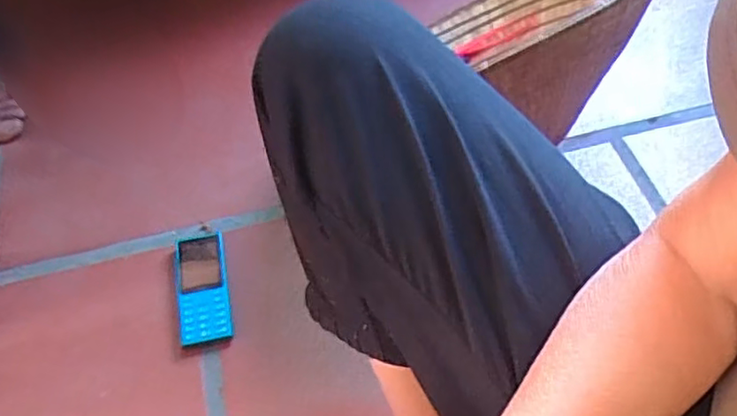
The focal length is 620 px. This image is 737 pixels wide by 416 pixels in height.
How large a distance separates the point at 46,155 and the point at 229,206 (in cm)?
25.8

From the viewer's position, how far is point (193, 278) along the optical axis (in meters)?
0.659

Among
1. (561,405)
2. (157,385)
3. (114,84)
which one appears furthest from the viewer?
(114,84)

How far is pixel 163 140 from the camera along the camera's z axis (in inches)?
32.28

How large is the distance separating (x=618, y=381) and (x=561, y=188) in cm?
10.9

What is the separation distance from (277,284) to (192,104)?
1.086ft

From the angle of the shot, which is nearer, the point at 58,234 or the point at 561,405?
the point at 561,405

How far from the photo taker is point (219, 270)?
0.664 meters

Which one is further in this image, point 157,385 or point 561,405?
point 157,385

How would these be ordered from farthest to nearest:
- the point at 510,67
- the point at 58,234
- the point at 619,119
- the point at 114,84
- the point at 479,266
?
the point at 114,84 → the point at 619,119 → the point at 58,234 → the point at 510,67 → the point at 479,266

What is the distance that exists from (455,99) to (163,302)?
17.11 inches

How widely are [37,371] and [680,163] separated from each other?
0.745 m

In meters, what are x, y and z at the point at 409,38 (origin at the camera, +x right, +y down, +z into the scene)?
(0.022, -0.092, 0.338)

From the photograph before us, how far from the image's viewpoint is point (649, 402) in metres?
0.291

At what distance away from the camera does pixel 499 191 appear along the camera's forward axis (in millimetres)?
332

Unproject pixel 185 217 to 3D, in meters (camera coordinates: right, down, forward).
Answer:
(-0.222, 0.011, 0.755)

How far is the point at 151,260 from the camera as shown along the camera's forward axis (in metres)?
0.673

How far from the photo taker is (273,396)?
0.589 m

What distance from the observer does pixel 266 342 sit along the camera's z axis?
619 millimetres

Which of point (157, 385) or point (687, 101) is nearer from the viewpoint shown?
point (157, 385)

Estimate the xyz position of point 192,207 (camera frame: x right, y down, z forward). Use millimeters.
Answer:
(-216, -1, 762)

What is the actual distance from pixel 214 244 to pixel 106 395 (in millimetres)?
183

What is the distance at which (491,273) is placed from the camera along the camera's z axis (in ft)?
1.083
